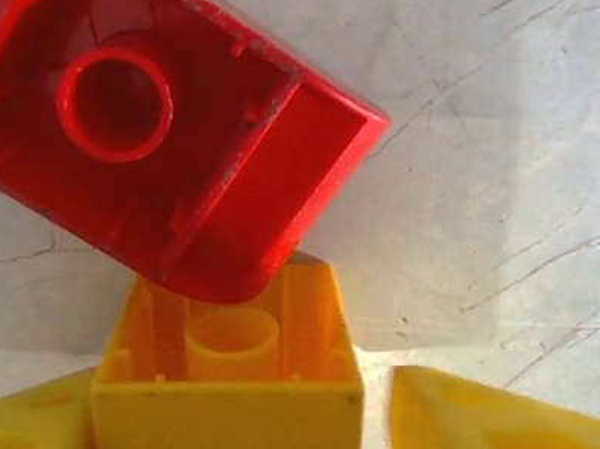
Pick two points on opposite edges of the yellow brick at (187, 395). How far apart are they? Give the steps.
True size ≈ 3.0 cm
Endpoints: (91, 395), (362, 395)
Size in the image = 362 − 91 = 271 px
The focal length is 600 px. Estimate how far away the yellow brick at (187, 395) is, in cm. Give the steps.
Depth = focal length × true size ÷ size in the image = 600 × 3.0 ÷ 271 = 6.6 cm
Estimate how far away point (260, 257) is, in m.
0.076
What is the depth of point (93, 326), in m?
0.102
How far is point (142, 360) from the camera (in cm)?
7.6
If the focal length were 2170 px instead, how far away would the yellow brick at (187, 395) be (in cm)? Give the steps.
Depth = focal length × true size ÷ size in the image = 2170 × 3.0 ÷ 271 = 24.0 cm
